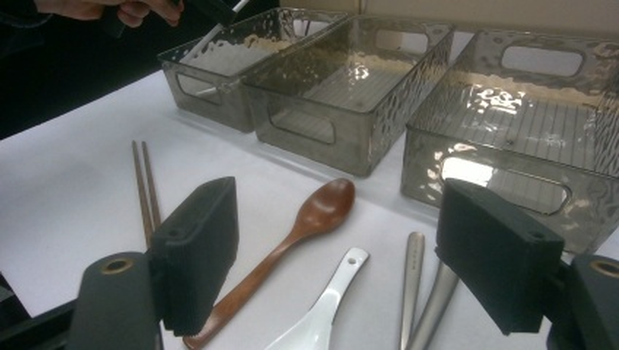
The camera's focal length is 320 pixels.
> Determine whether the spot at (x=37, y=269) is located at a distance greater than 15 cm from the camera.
Yes
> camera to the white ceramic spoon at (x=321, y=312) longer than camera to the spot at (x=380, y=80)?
No
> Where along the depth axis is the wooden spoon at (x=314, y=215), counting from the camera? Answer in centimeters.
Depth: 27 cm.
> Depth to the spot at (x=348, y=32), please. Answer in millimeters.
Maybe 496 mm.
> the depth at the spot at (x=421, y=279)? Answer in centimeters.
Looks like 23 cm.
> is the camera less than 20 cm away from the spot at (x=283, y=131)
No
